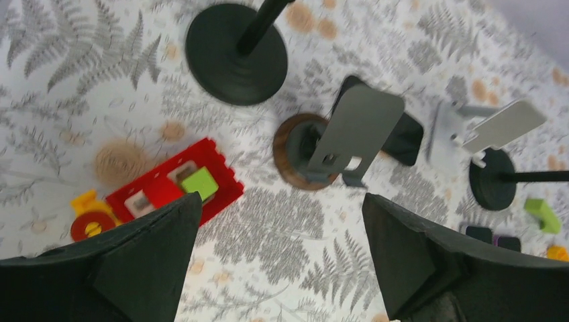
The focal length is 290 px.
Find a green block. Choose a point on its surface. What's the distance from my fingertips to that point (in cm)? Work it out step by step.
Where the fingertips would meet: at (281, 200), depth ≈ 14.9 cm
Green block: at (200, 182), depth ≈ 26.1 cm
Forward = object depth - fingertip depth = 26.1 - 14.9 = 11.2 cm
Right of the fingertips ≈ -7.5 cm
Down from the fingertips ≈ -0.2 cm
Straight-line distance = √(forward² + right² + down²) = √(11.2² + (-7.5)² + (-0.2)²) = 13.5 cm
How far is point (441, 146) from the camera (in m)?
0.438
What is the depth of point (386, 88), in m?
0.409
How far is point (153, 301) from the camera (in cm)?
9.6
